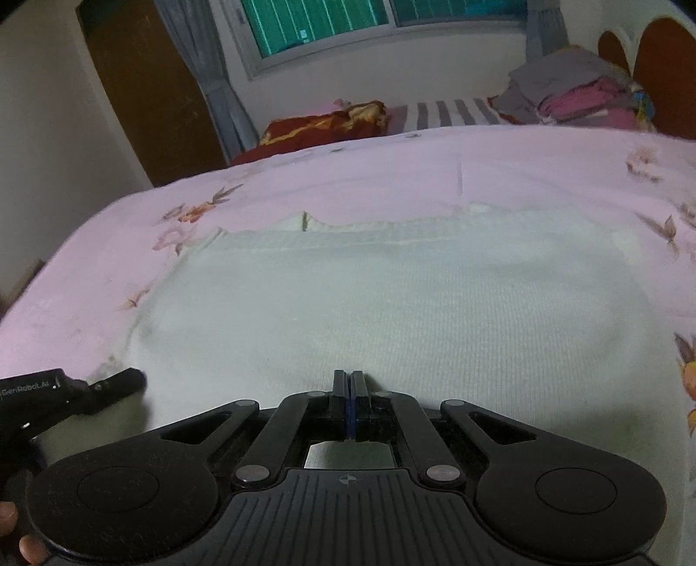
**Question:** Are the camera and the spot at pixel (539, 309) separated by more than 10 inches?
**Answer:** No.

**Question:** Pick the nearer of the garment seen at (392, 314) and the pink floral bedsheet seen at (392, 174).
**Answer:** The garment.

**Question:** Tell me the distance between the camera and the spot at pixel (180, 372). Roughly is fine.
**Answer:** 7 inches.

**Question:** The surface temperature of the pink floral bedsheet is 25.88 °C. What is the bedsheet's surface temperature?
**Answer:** The bedsheet's surface temperature is 25.88 °C.

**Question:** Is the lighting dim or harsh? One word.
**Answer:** Dim

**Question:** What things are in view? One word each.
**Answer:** Gripper, garment, bedsheet, window, curtains, door

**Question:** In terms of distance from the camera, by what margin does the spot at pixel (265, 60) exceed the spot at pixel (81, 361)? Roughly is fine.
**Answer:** 45 inches.

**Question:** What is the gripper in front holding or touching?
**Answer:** Its closed fingertips are at the pale knitted cloth, but it isn't clear whether they are gripping it.

